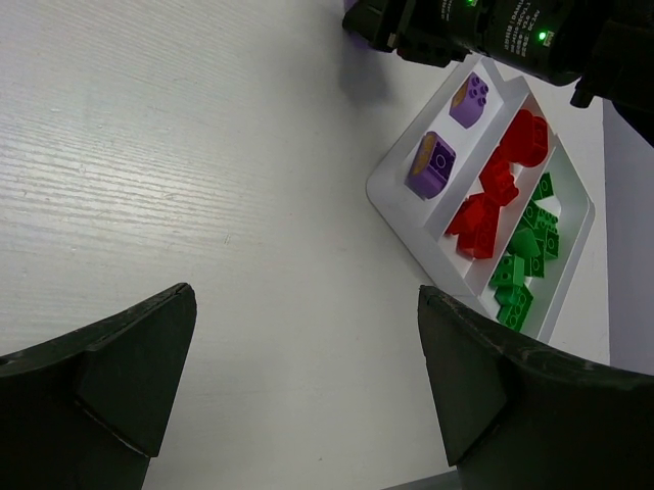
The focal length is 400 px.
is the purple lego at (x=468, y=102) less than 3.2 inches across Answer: yes
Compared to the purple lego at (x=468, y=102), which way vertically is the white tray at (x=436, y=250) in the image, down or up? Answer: down
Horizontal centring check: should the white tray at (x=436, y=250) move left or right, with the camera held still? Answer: left
